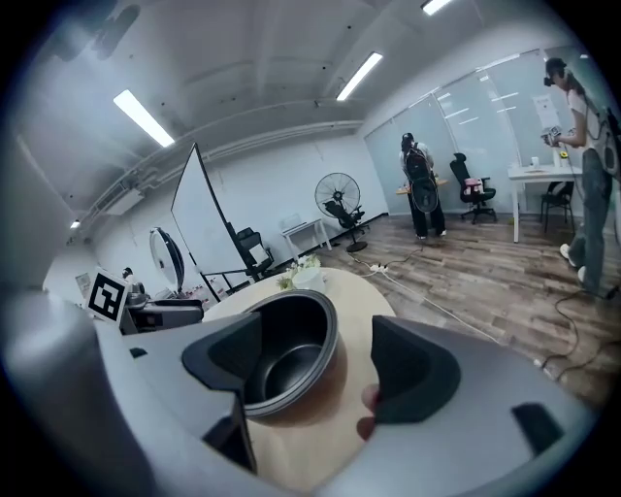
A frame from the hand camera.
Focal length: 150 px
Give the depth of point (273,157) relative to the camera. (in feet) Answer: 9.7
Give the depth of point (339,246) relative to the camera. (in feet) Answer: 10.3
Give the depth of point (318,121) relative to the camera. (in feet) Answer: 9.8
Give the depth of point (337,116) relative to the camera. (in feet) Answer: 10.1
